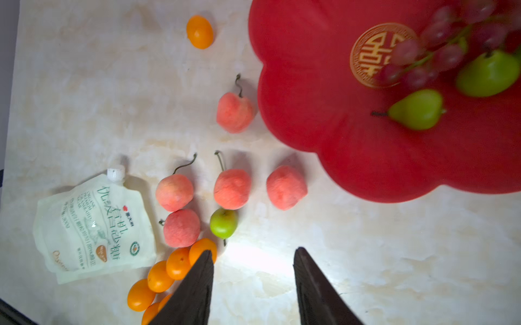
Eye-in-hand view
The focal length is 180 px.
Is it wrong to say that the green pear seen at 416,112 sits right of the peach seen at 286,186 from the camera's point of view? No
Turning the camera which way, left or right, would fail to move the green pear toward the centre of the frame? Left
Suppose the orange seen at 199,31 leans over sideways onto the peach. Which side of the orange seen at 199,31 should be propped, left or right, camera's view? Right
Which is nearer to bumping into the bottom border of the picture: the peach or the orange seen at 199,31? The peach
